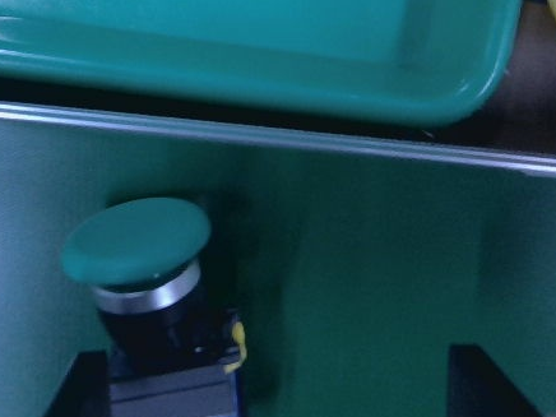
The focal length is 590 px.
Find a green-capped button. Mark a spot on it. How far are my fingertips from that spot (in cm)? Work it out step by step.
Where the fingertips would meet: at (274, 364), depth ≈ 16.0 cm
Green-capped button: at (139, 240), depth ≈ 15.2 cm
Ahead = object depth − fingertip depth = 15.2 − 16.0 = -0.8 cm
Right of the fingertips ≈ -3.5 cm
Down from the fingertips ≈ -3.5 cm
Total distance = √(ahead² + right² + down²) = √((-0.8)² + (-3.5)² + (-3.5)²) = 5.0 cm
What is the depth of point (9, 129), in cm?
16.6
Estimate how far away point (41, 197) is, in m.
0.170
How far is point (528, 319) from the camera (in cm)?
18.0
